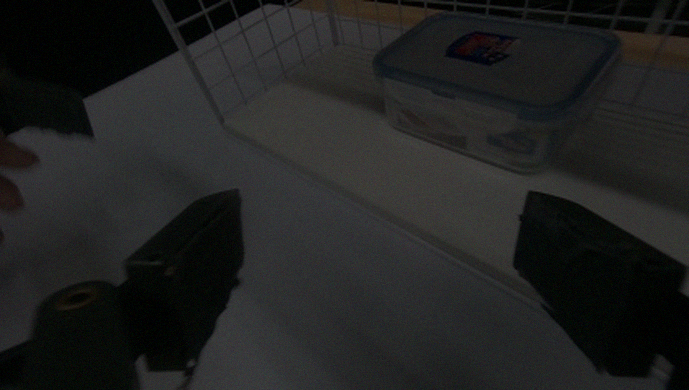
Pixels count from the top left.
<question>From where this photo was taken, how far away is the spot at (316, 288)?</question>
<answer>Roughly 19.8 cm.</answer>
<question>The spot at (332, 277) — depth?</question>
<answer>Roughly 20.1 cm.</answer>
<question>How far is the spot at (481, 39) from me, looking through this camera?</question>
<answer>Roughly 21.9 cm.</answer>
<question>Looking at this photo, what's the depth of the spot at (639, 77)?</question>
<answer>Roughly 26.2 cm.</answer>
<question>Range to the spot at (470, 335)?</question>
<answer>Roughly 16.5 cm.</answer>
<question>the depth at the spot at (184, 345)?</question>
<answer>Roughly 6.0 cm.</answer>
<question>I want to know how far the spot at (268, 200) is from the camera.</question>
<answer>Roughly 25.3 cm.</answer>
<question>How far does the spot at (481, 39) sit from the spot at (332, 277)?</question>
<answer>Roughly 17.1 cm.</answer>
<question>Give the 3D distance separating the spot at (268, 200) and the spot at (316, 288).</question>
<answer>Roughly 8.3 cm.</answer>
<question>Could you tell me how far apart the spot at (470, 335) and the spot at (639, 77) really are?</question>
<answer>Roughly 24.3 cm.</answer>
